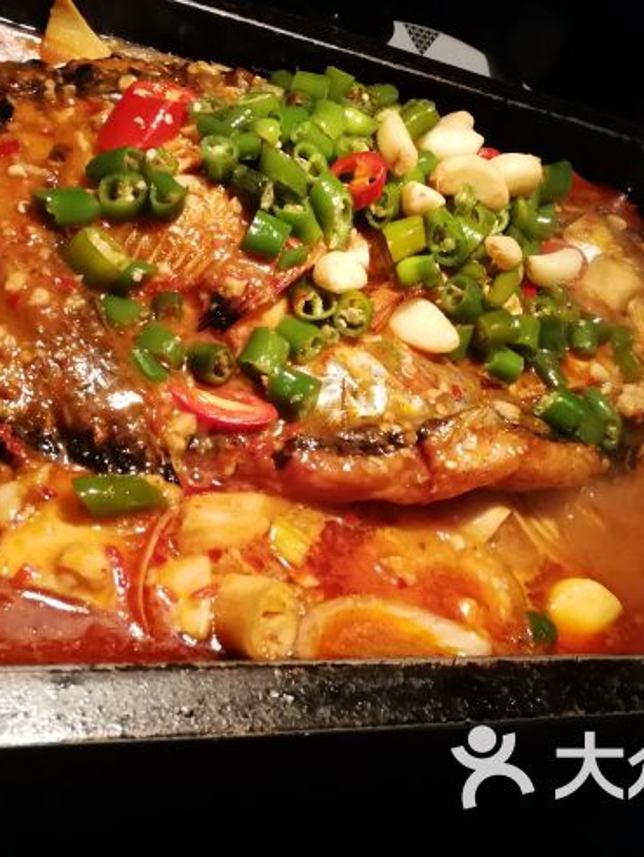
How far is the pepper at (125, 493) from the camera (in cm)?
23.9
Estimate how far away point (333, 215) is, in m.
0.30
